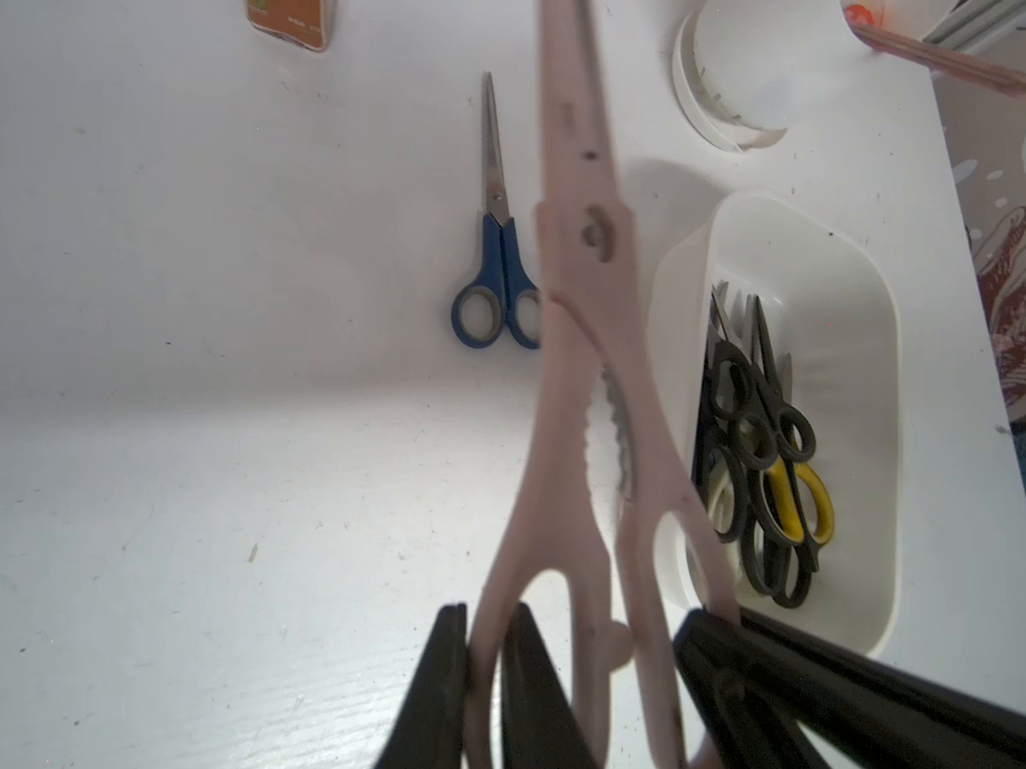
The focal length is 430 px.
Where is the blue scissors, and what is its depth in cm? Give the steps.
Position in the image: (503, 284)
Endpoints: (495, 101), (495, 340)
Size in the image = 340 - 101 = 239 px
Real size ≈ 15.1 cm
Distance from the camera = focal length × real size / size in the image = 430 × 15.1 / 239 = 27.2 cm
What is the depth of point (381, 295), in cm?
24.0
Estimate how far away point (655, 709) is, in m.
0.095
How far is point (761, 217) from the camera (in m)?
0.269
